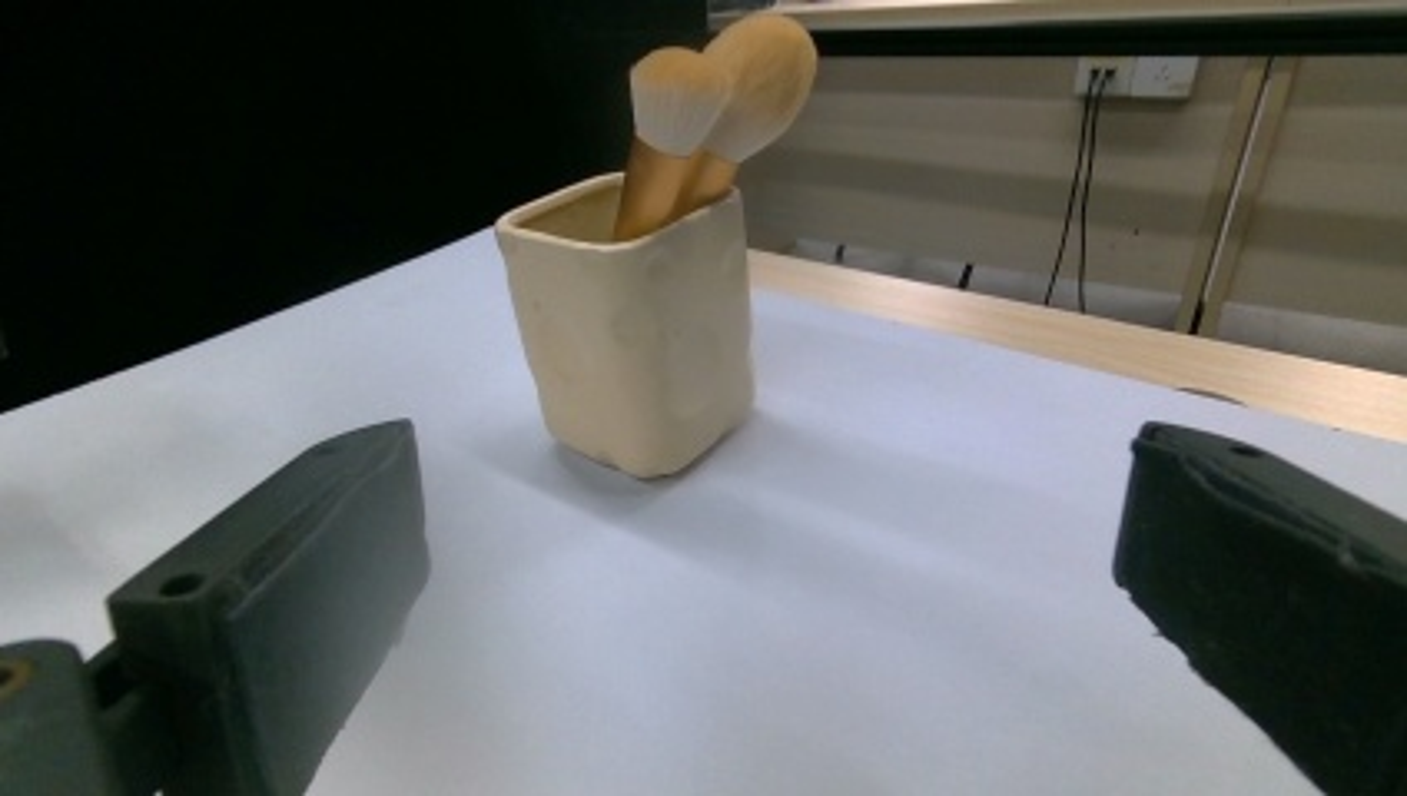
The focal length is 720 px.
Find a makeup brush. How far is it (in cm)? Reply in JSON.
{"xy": [681, 87], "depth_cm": 22.3}
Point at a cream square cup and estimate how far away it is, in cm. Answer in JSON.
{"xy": [632, 310], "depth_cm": 26.1}
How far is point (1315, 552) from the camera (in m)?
0.064
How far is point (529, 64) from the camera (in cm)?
104.8
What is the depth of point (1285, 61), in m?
1.064
